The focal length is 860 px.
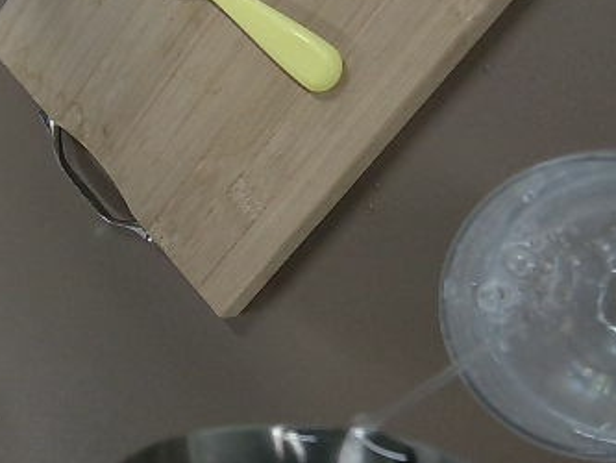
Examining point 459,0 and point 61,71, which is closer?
point 459,0

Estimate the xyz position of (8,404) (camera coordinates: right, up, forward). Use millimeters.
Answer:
(-185, -107, 512)

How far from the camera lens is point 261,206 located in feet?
1.39

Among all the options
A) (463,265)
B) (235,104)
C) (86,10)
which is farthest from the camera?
(86,10)

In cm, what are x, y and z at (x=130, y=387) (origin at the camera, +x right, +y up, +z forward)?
(-9.9, -8.8, 47.2)

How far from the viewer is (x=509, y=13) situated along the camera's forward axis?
39.2 cm

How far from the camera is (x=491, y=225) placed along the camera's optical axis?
0.19 m

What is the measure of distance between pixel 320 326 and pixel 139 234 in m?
0.12

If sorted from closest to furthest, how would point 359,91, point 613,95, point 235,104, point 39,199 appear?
1. point 613,95
2. point 359,91
3. point 235,104
4. point 39,199

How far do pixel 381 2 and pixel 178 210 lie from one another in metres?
0.14

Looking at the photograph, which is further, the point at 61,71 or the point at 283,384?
the point at 61,71

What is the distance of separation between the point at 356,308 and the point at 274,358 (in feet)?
0.17

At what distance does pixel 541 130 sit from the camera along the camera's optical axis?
38.3 cm

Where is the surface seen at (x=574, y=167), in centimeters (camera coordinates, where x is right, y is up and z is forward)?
(5.4, 1.3, 18.5)

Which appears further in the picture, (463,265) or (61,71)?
(61,71)

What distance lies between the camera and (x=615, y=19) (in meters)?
0.37

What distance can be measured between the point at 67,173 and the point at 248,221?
0.13 m

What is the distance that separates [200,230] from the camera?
0.44 m

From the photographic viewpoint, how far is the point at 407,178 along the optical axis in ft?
1.34

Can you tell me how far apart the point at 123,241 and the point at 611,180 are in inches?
13.29

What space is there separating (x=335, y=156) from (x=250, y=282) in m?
0.07

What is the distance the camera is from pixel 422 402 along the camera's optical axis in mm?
400

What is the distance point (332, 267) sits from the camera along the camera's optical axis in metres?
0.42
